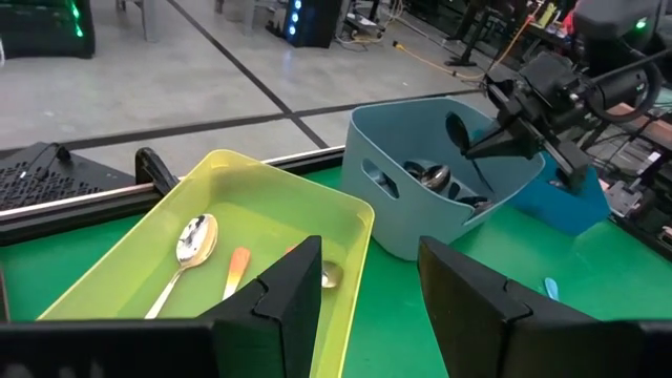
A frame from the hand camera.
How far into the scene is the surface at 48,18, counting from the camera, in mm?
Approx. 1867 mm.
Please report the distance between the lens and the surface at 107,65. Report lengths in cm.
Approx. 205.1 cm.
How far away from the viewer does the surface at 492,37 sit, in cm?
Approx. 439.7 cm.
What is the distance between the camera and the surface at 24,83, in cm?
Approx. 172.5 cm.
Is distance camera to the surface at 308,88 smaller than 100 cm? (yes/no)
No.
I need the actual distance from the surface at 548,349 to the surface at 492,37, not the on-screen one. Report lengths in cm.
Approx. 519.0 cm.
